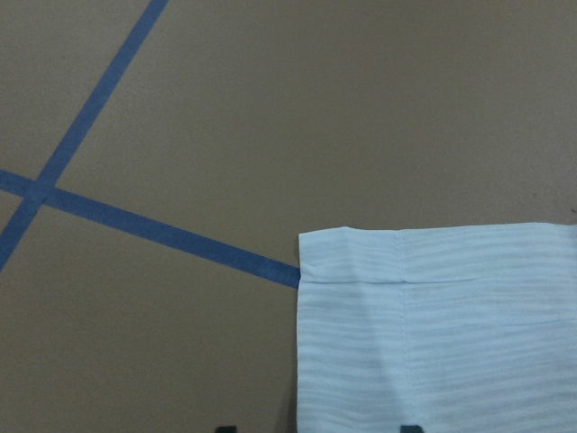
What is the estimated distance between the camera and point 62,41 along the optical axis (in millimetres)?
243

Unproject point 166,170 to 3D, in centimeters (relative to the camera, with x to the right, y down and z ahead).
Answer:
(-6.3, -2.5, 21.4)

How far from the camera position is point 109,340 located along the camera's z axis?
0.593ft

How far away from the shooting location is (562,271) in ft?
0.66

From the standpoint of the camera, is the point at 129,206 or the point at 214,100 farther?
the point at 214,100

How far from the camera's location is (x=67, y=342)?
0.589ft

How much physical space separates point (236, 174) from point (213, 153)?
0.02 metres

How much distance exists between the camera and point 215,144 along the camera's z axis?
0.22m

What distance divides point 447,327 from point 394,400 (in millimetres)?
40

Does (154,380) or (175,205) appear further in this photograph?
(175,205)

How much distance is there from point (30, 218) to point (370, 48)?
20.7 centimetres

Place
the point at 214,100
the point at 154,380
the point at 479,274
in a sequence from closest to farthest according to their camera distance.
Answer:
the point at 154,380
the point at 479,274
the point at 214,100

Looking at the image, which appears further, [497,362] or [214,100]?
[214,100]

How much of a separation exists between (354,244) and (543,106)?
5.68 inches

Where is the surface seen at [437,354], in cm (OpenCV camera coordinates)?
(6.5, 5.9, 18.4)

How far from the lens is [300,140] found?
8.85 inches

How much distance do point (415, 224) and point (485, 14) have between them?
15.9 centimetres

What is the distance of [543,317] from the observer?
0.19 metres

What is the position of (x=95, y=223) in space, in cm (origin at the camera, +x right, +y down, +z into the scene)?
(-9.3, 0.2, 20.1)

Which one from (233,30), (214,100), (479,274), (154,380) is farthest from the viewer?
(233,30)

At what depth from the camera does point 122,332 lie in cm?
18.2

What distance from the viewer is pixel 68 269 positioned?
0.629 ft

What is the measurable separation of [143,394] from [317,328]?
0.08 metres
